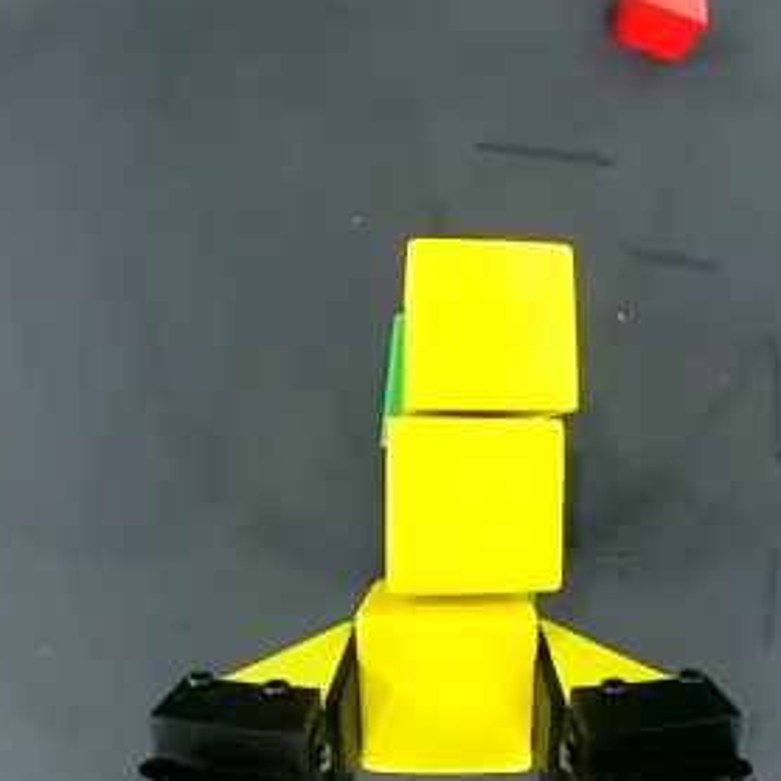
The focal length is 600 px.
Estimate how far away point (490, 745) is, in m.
0.091
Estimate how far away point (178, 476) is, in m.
0.176
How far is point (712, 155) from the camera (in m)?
0.206
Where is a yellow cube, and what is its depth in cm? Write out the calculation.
Position in the image: (490, 302)
Opposite edges: (405, 327), (574, 327)
Size in the image = 574 − 405 = 169 px
Physical size ≈ 2.9 cm
Distance from the camera = focal length × physical size ÷ size in the image = 600 × 2.9 ÷ 169 = 10.3 cm
